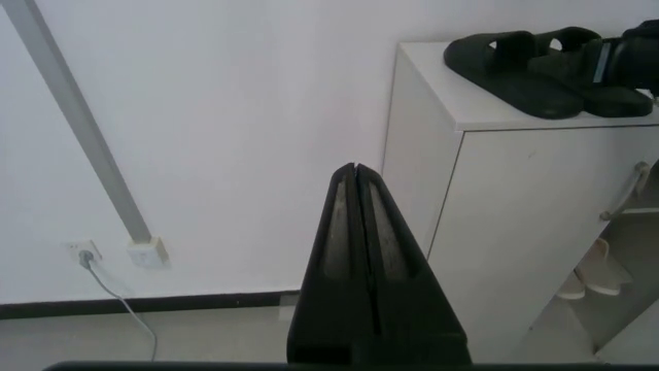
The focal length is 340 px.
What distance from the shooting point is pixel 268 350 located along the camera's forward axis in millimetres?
875

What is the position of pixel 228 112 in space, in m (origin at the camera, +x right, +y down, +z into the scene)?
(-0.170, -0.131, 0.583)

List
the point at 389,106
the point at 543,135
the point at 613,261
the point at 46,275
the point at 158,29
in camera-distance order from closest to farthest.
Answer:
the point at 543,135 → the point at 158,29 → the point at 389,106 → the point at 613,261 → the point at 46,275

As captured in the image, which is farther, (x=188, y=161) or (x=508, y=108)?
(x=188, y=161)

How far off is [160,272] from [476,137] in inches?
32.11

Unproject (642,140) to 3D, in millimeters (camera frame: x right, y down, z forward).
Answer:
(313, -48, 334)

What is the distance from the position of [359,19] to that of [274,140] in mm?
250

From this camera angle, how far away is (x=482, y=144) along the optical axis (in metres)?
0.317

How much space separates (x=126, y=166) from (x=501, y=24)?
0.692m

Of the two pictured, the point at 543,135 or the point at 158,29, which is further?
the point at 158,29

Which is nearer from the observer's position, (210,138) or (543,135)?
(543,135)

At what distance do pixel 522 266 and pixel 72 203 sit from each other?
827 mm

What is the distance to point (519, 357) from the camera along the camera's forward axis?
73.8cm

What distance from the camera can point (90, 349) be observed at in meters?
0.879

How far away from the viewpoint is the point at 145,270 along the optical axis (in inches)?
33.09

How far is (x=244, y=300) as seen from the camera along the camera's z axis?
3.072 ft

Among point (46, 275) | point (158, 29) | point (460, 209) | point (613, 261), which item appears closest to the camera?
point (460, 209)

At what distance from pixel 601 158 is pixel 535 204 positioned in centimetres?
7.6

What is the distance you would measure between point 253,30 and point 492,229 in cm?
42.8

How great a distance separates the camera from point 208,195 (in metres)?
0.695

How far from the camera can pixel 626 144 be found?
335 mm

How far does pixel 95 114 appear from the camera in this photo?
1.876ft

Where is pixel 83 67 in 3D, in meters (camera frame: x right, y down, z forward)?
(-0.376, -0.188, 0.522)
